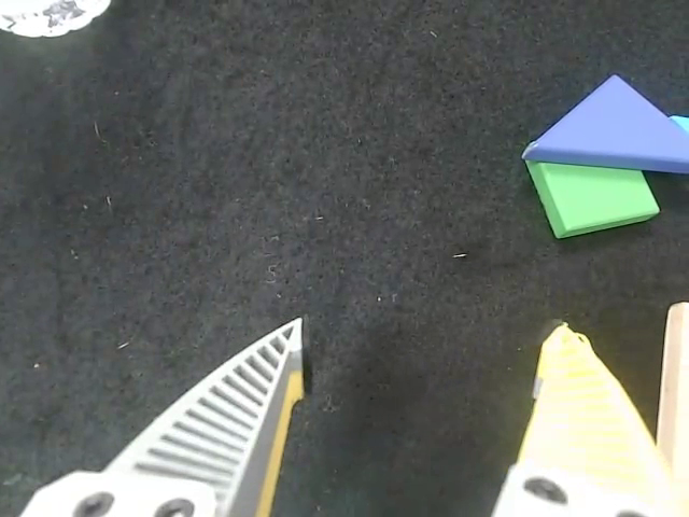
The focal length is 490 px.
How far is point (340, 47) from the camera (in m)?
0.193
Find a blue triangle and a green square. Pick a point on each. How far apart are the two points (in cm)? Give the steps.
Blue triangle: at (614, 128), depth ~ 16.5 cm
Green square: at (585, 199), depth ~ 16.6 cm
Difference across the image ~ 2.5 cm
Depth difference = 16.6 - 16.5 = 0.1 cm
Total distance = sqrt(difference across the image**2 + depth difference**2) = sqrt(2.5**2 + 0.1**2) = 2.5 cm
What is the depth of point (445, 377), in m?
0.157
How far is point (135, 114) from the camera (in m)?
0.182
